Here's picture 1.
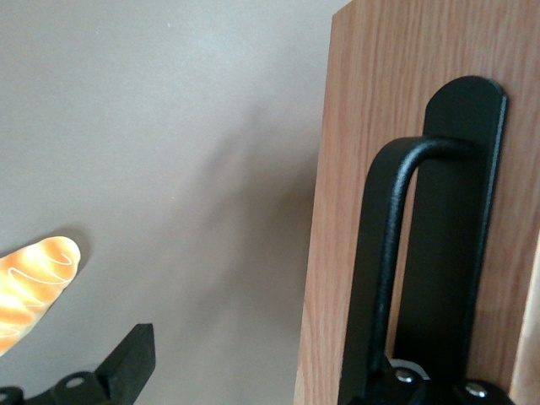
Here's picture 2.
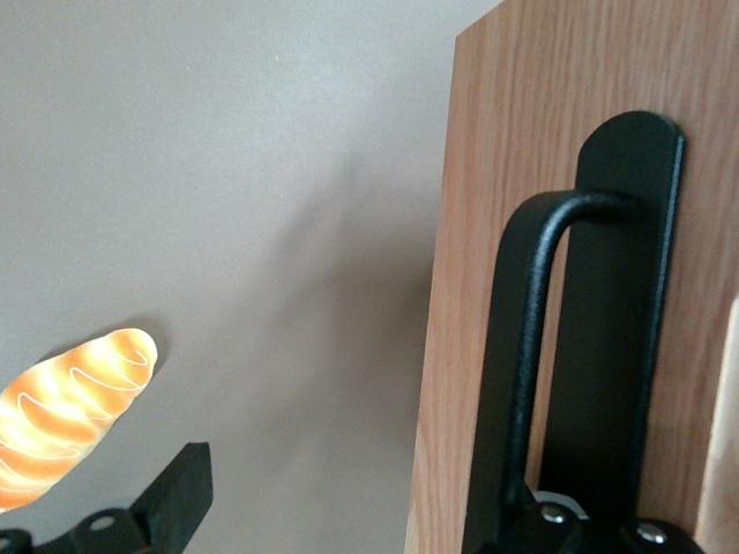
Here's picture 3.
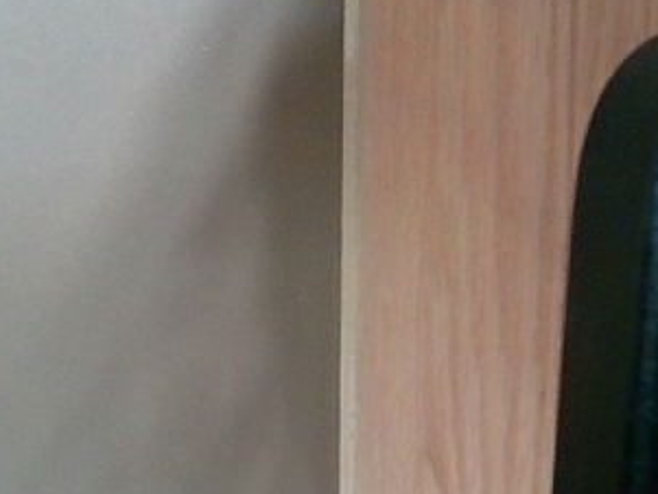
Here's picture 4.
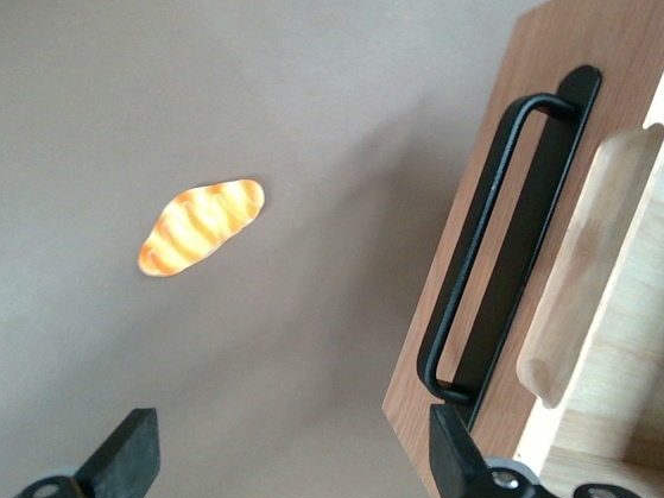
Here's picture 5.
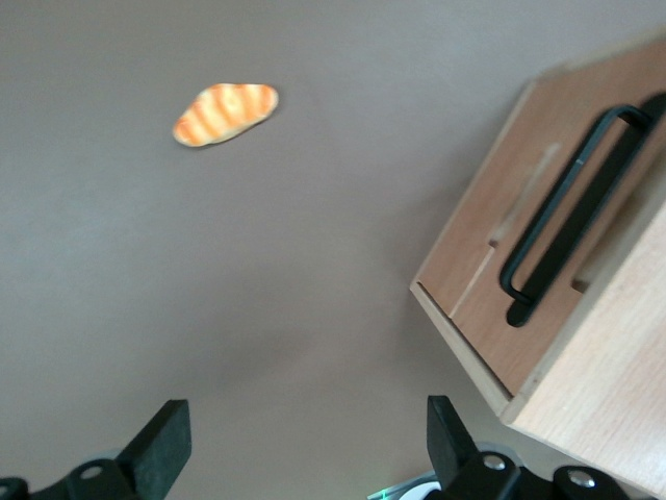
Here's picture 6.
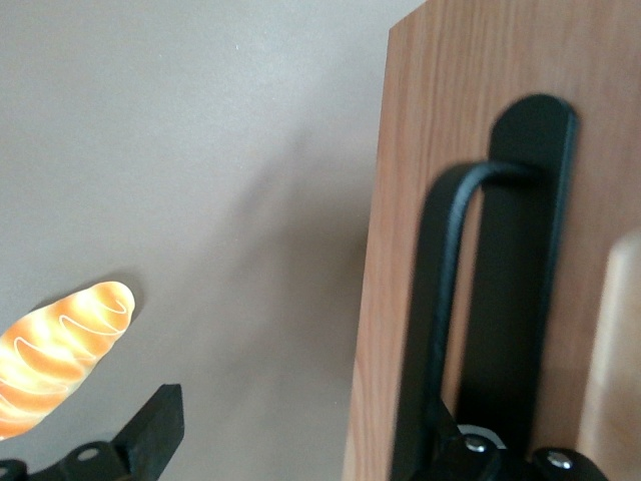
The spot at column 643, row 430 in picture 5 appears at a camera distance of 0.284m.
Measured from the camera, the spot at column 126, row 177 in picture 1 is 0.315m away.
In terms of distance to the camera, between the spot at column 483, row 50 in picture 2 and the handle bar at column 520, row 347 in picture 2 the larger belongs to the spot at column 483, row 50 in picture 2.
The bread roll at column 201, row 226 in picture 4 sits 0.448m from the camera.
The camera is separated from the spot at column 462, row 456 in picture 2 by 0.169m.
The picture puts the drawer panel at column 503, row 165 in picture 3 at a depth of 0.171m.
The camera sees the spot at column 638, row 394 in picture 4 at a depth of 0.346m.
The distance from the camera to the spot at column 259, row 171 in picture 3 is 0.352m.
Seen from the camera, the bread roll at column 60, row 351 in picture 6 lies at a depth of 0.278m.
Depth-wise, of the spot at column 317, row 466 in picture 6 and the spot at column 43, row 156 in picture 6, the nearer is the spot at column 43, row 156 in picture 6.
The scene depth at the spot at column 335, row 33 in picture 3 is 0.354m.
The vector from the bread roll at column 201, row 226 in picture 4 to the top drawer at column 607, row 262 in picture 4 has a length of 0.350m.
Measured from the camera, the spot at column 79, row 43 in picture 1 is 0.286m away.
